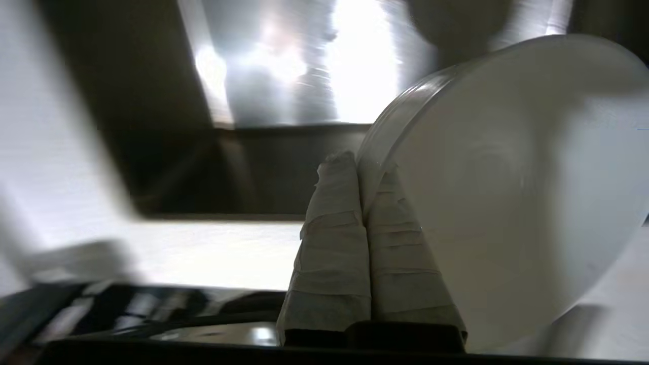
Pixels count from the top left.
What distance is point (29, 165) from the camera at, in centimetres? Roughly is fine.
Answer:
The camera is 32 cm from point (29, 165).
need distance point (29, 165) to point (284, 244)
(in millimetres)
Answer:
approx 267 mm
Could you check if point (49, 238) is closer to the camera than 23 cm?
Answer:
no
